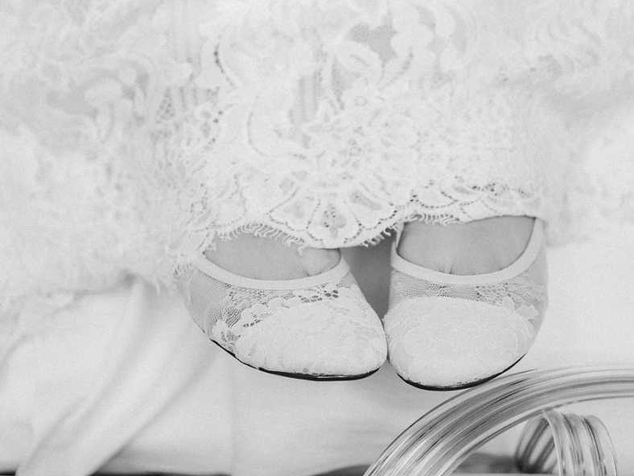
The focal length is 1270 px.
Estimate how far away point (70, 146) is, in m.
0.693
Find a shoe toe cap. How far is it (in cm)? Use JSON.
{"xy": [316, 341], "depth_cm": 58.8}
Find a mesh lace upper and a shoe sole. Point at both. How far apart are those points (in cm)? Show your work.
Mesh lace upper: pixel (289, 324), depth ≈ 59.7 cm
Shoe sole: pixel (300, 374), depth ≈ 59.0 cm
Gap in the image plane ≈ 2.3 cm
Depth gap = 59.7 − 59.0 = 0.7 cm
Straight-line distance = √(gap in the image plane² + depth gap²) = √(2.3² + 0.7²) = 2.4 cm
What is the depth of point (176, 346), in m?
0.667
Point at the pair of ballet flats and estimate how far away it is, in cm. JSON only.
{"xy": [358, 338], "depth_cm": 59.1}
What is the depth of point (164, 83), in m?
0.636
